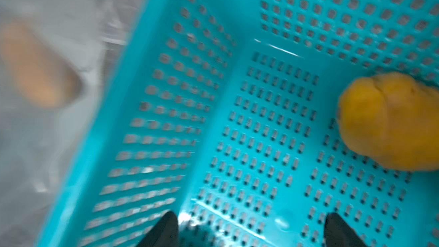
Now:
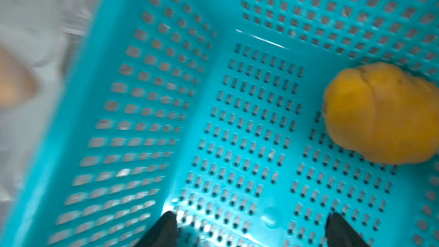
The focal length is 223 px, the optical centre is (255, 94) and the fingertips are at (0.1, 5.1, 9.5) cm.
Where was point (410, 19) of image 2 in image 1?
[422, 32]
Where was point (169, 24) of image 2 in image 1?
[195, 33]
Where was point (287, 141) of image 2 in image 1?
[302, 146]
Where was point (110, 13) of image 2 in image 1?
[148, 24]
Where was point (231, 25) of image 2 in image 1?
[250, 35]
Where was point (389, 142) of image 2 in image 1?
[402, 150]
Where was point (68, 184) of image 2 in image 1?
[105, 175]
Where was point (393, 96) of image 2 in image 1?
[406, 105]
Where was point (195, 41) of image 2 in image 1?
[217, 49]
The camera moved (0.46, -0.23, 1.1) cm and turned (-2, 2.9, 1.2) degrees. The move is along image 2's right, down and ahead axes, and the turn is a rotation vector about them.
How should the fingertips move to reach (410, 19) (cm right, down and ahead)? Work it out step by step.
In image 1: (422, 32)
Lens distortion: small
With the camera's turn undone = (422, 32) rotated by (2, -2.9, -1.2) degrees = (405, 23)
Disparity in x = 405 − 410 = -5 px, too small to triangulate
Estimated depth ≈ 13.1 cm
Right of the camera ≈ 9.2 cm
Down from the camera ≈ -4.1 cm
Offset = (right, down, depth) − fingertips = (9.2, -4.1, 13.1) − (0.1, 5.1, 9.5) = (9.1, -9.2, 3.6) cm
Between the fingers? no
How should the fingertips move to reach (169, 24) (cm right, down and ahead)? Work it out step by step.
In image 1: (195, 33)
Lens distortion: small
With the camera's turn undone = (195, 33) rotated by (2, -2.9, -1.2) degrees = (181, 25)
Disparity in x = 181 − 169 = 12 px
Pixels from centre = 181 − 255 = -74 px
Depth = (focal length × move right − pixels from centre × move ahead) ÷ disparity = (223 × 0.46 − (-74) × 1.1) ÷ 12 = (102.58 − (-81.4)) ÷ 12 = 183.98 ÷ 12 = 15.3 cm
Right of the camera ≈ -5.9 cm
Down from the camera ≈ -4.5 cm
Offset = (right, down, depth) − fingertips = (-5.9, -4.5, 15.3) − (0.1, 5.1, 9.5) = (-6.0, -9.6, 5.8) cm
Between the fingers? no
